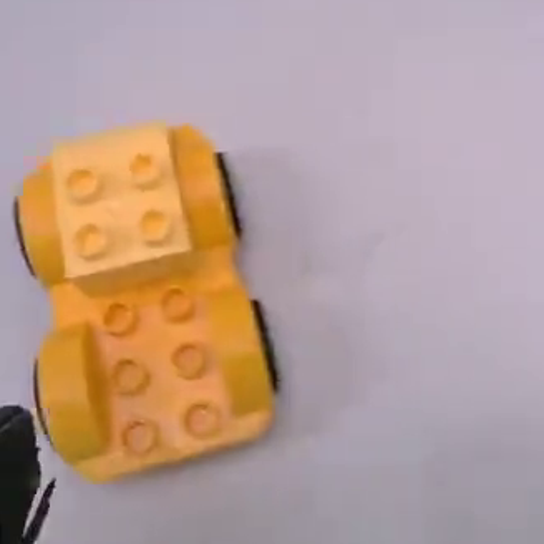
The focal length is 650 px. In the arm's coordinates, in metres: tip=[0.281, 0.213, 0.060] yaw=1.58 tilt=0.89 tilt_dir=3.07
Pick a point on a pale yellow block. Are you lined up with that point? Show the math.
Pale yellow block: pixel (121, 198)
Where the gripper would land, going straight down: (316, 472)
Error right in the image ≈ -0.054 m
Error up in the image ≈ 0.066 m
Image right, in the arm's axes = (cos(yaw), sin(yaw)) = (cos(1.58), sin(1.58)) = (-0.009, 1.000)
Image up, in the arm's axes = (-sin(yaw), cos(yaw)) = (-1.000, -0.009)
Move = error right · image right + error up · image up = -0.054 · (-0.009, 1.000) + 0.066 · (-1.000, -0.009) = (-0.066, -0.055) m
Goal = tip + move = (0.281, 0.213) + (-0.066, -0.055) = (0.215, 0.158) m
Distance to move = √((-0.066)² + (-0.055)²) = 0.086 m
Lined up (within 0.02 m)? 0.086 ≥ 0.02, so no
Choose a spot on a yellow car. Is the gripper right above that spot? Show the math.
Yellow car: pixel (151, 297)
Where the gripper would land, going straight down: (316, 472)
Error right in the image ≈ -0.047 m
Error up in the image ≈ 0.043 m
Image right, in the arm's axes = (cos(yaw), sin(yaw)) = (cos(1.58), sin(1.58)) = (-0.009, 1.000)
Image up, in the arm's axes = (-sin(yaw), cos(yaw)) = (-1.000, -0.009)
Move = error right · image right + error up · image up = -0.047 · (-0.009, 1.000) + 0.043 · (-1.000, -0.009) = (-0.043, -0.047) m
Goal = tip + move = (0.281, 0.213) + (-0.043, -0.047) = (0.238, 0.166) m
Distance to move = √((-0.043)² + (-0.047)²) = 0.064 m
Lined up (within 0.02 m)? 0.064 ≥ 0.02, so no
